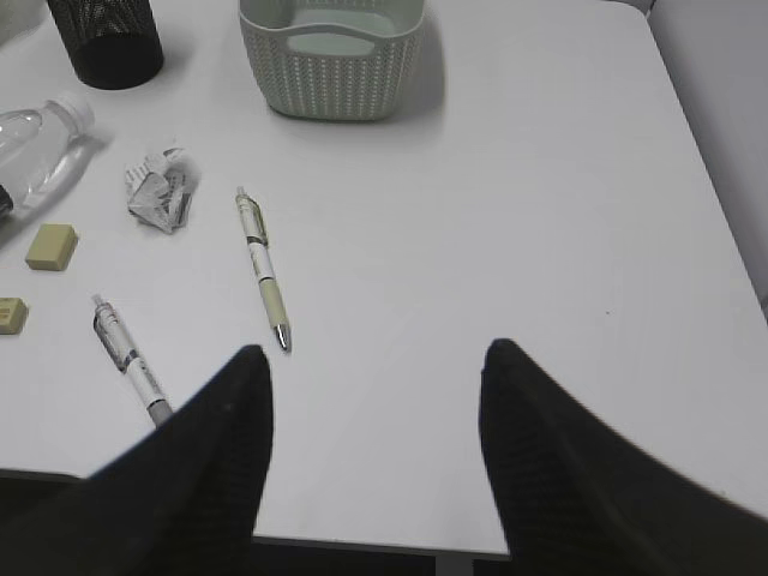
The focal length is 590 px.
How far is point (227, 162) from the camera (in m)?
0.48
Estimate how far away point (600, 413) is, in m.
0.37
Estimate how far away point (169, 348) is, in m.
0.38
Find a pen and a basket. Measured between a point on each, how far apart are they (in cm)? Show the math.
Pen: pixel (262, 268), depth: about 40.5 cm
Basket: pixel (330, 61), depth: about 44.8 cm
Gap in the image plane: about 16.2 cm
Depth gap = 44.8 - 40.5 = 4.3 cm
Distance = sqrt(gap in the image plane^2 + depth gap^2) = sqrt(16.2^2 + 4.3^2) = 16.8 cm
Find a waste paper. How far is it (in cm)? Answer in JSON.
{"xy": [160, 193], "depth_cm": 43.9}
